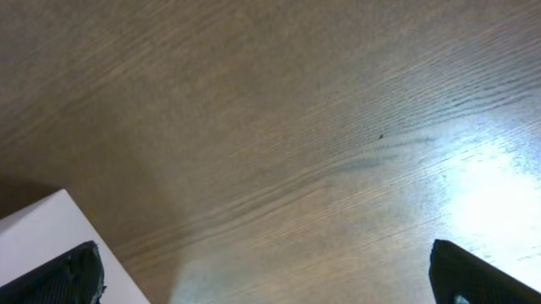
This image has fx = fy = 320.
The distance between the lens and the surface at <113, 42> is 25.8 centimetres.
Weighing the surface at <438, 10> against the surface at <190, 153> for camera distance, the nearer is the surface at <438, 10>.
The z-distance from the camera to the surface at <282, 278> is 33.6 centimetres.
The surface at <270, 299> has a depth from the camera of 34.7 centimetres.
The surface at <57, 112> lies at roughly 28.2 centimetres from the camera.
